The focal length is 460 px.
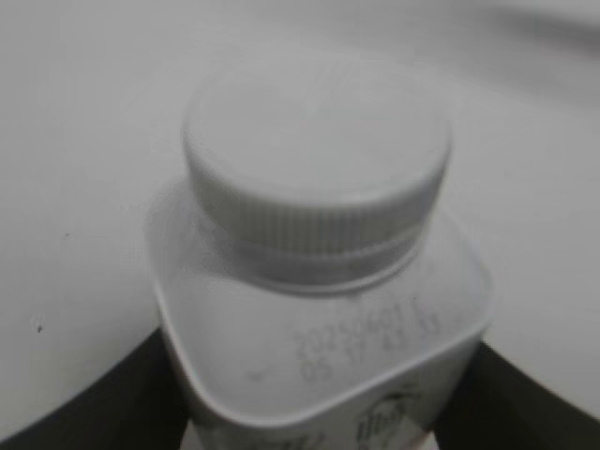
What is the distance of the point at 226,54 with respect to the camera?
26.7 cm

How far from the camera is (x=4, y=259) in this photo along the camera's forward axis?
18.2 cm

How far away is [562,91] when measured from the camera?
10.31 inches

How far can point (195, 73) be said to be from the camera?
255mm

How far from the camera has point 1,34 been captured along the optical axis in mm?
275

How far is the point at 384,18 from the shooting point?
300 millimetres

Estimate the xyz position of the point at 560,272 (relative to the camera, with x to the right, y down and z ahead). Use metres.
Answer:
(0.106, 0.026, 0.190)

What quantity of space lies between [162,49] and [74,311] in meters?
0.163

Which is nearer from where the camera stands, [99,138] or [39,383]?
[39,383]

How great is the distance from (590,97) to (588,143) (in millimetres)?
40

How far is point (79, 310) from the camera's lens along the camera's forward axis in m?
0.169

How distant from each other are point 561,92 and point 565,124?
2.7 centimetres

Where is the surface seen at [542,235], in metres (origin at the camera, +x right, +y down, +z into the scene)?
(0.104, 0.011, 0.200)

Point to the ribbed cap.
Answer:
(318, 159)

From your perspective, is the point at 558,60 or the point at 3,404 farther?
the point at 558,60

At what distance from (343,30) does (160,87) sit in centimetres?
11.9

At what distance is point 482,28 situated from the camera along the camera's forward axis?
0.978 ft

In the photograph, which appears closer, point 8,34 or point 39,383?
point 39,383
